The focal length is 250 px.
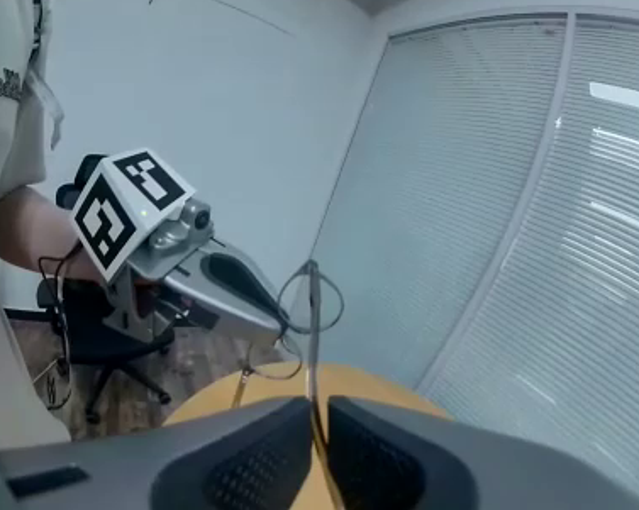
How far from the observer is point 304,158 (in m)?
1.615

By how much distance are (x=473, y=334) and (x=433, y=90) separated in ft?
3.667

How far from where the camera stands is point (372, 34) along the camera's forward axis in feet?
4.718

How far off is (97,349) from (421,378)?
4.372 ft

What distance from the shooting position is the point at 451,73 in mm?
991

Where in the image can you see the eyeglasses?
(314,348)

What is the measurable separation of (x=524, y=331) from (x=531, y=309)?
0.077 metres

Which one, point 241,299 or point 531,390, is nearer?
point 241,299

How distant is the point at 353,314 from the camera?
135.7 centimetres

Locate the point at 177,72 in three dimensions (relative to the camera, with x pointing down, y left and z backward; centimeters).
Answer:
(-101.0, 76.9, -113.1)

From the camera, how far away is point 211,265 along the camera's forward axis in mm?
217

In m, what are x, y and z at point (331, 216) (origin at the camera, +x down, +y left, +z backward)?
(-0.248, -0.076, -1.610)

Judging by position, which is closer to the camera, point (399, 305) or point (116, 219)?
point (116, 219)

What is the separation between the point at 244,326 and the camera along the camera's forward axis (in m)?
0.190

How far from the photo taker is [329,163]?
1.705 meters

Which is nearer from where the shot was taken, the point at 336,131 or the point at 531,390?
the point at 531,390

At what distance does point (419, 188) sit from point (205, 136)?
1.178 meters

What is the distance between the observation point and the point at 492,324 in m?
0.792
